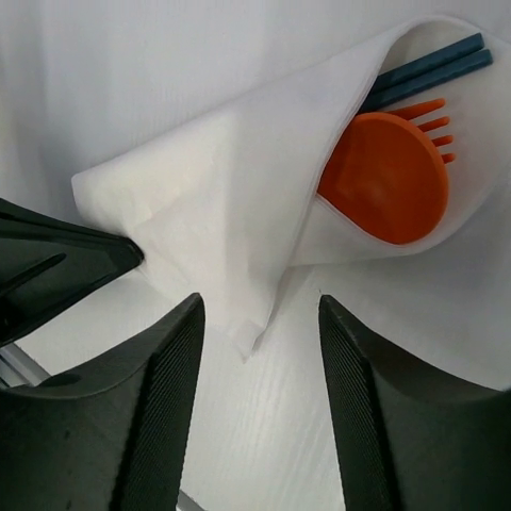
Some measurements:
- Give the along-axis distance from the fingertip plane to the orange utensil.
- 19 millimeters
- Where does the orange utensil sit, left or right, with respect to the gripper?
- right
